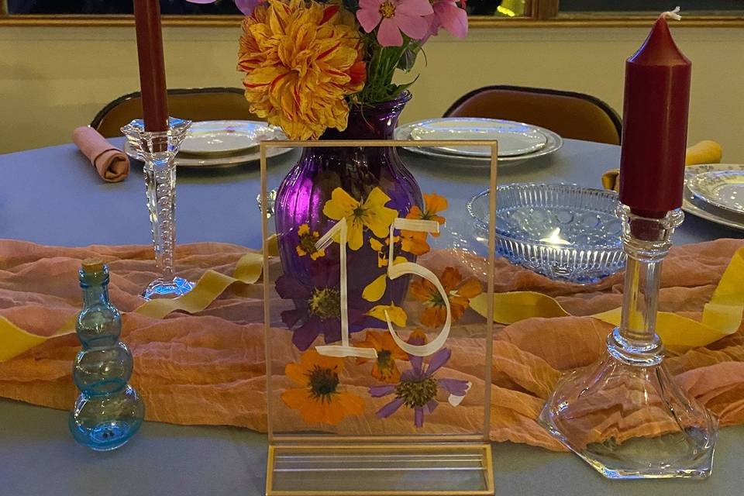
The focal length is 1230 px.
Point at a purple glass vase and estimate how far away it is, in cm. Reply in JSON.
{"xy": [358, 185], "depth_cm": 86.4}
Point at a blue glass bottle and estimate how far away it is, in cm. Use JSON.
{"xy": [101, 369], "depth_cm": 83.2}
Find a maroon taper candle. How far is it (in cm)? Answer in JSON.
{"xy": [654, 124], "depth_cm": 76.0}
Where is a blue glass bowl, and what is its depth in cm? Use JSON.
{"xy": [556, 229], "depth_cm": 112.2}
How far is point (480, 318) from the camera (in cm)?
80.8
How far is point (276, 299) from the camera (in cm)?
82.0
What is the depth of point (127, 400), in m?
0.836
